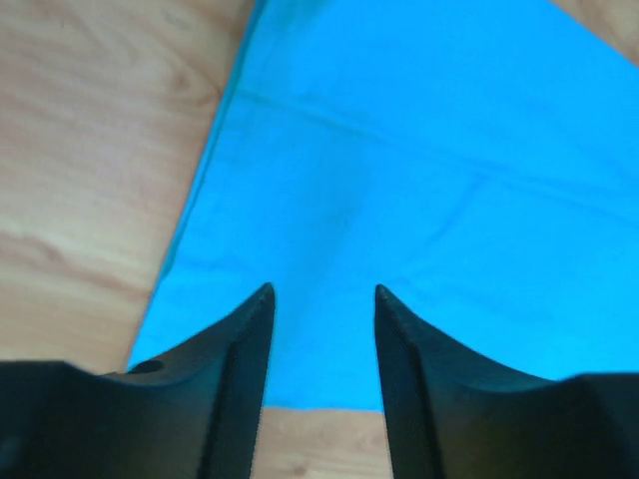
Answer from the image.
How far off is the point at (485, 326) from the point at (458, 315)? Answer in cm. -> 3.7
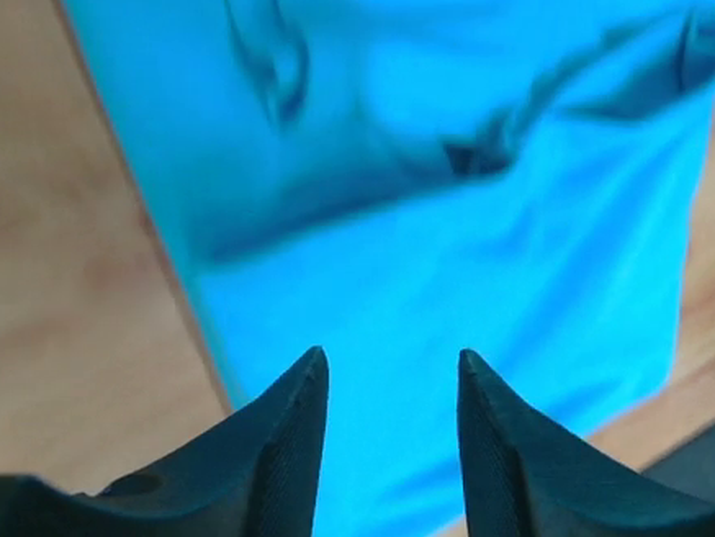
How far off is the point at (2, 2) from the point at (432, 166)? Answer in cm. -> 11.7
